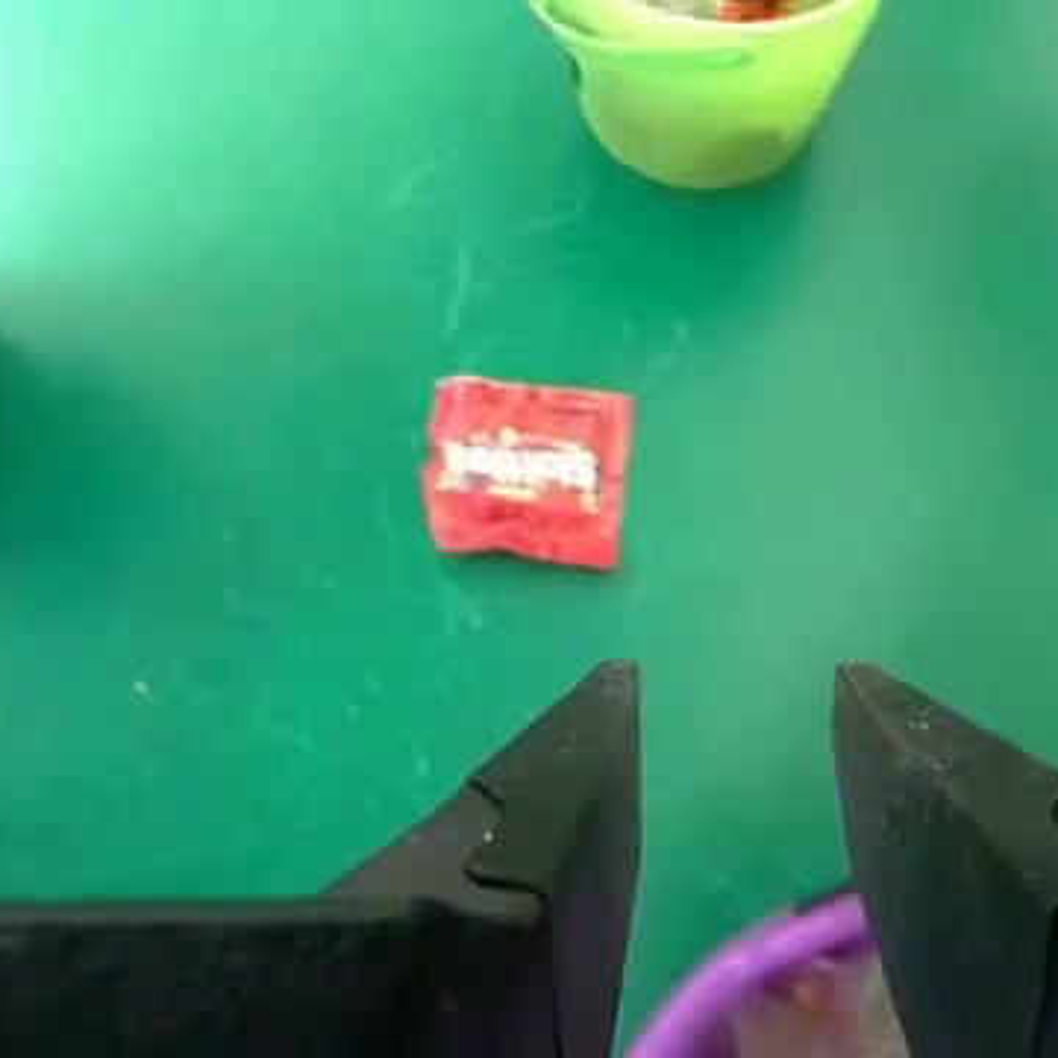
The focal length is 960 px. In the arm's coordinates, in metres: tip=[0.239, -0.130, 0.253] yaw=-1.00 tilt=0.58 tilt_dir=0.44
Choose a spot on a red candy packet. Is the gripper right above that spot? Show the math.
Red candy packet: at (524, 471)
Where the gripper would land: (629, 742)
Error right in the picture ≈ -0.041 m
Error up in the picture ≈ 0.104 m
Picture right, in the arm's axes = (cos(yaw), sin(yaw)) = (cos(-1.00), sin(-1.00)) = (0.540, -0.841)
Picture up, in the arm's axes = (-sin(yaw), cos(yaw)) = (0.841, 0.540)
Move = error right × picture right + error up × picture up = -0.041 × (0.540, -0.841) + 0.104 × (0.841, 0.540) = (0.065, 0.091) m
New position = tip + move = (0.239, -0.130) + (0.065, 0.091) = (0.304, -0.039) m
Length of the move = √(0.065² + 0.091²) = 0.112 m
Lined up (within 0.02 m)? 0.112 ≥ 0.02, so no
